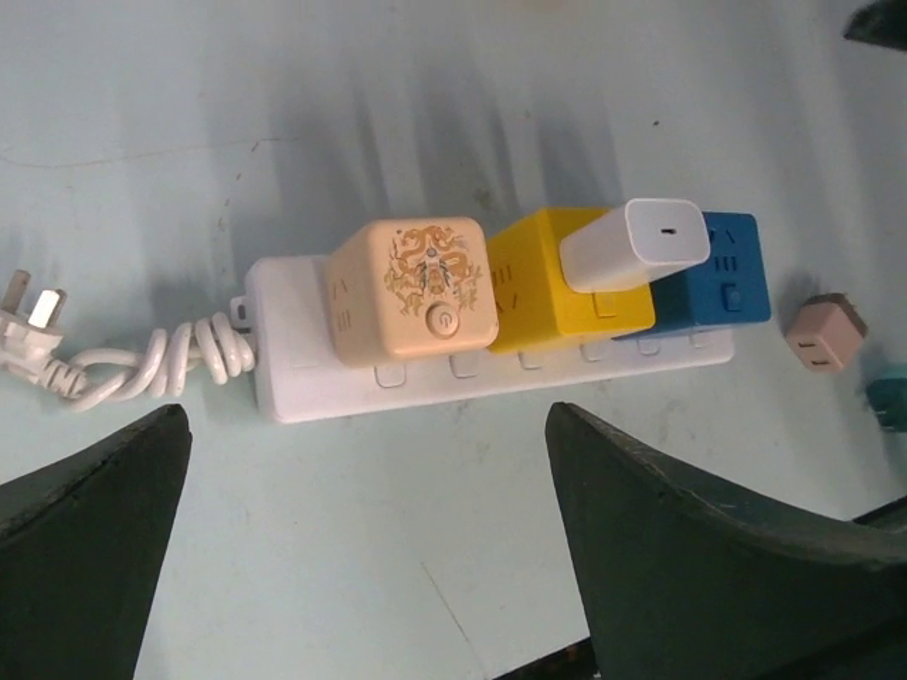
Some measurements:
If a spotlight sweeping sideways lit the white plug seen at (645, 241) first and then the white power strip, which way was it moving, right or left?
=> left
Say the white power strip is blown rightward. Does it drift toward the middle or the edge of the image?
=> the middle
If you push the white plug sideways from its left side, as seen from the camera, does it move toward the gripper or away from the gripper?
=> away from the gripper
